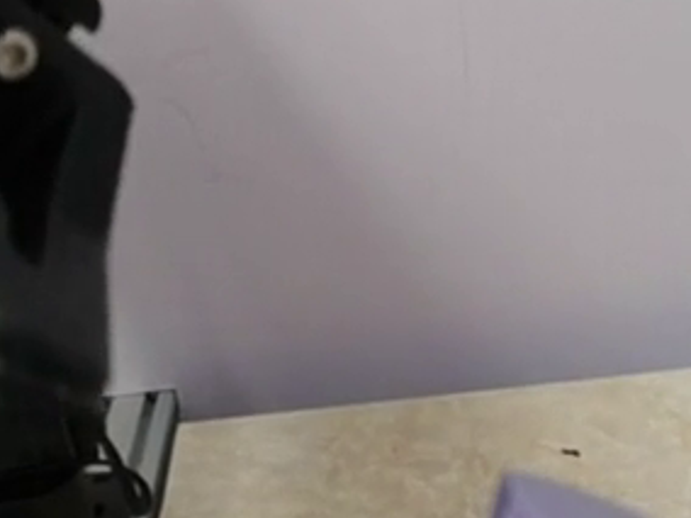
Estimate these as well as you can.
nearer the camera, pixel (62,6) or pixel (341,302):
Pixel (62,6)
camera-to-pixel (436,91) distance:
73.7 cm
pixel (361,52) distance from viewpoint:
72.7 cm
